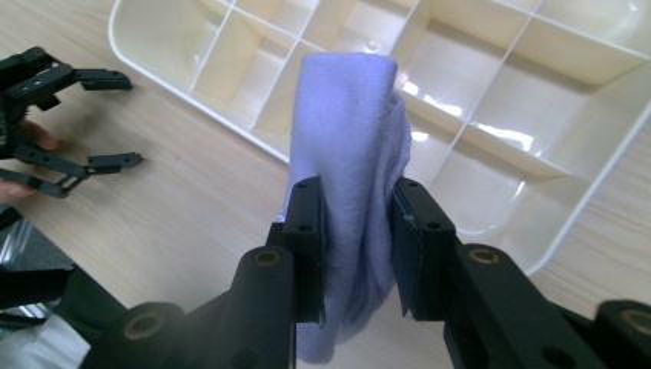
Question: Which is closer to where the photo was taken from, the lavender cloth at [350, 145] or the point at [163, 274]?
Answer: lavender cloth at [350, 145]

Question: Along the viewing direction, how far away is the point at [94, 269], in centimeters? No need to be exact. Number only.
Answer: 32

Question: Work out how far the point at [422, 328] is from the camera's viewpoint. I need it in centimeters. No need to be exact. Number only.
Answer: 23

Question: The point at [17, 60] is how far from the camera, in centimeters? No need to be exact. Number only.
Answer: 26

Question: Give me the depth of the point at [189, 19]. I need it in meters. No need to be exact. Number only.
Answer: 0.28

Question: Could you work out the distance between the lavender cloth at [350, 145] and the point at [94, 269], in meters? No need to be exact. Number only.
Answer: 0.34

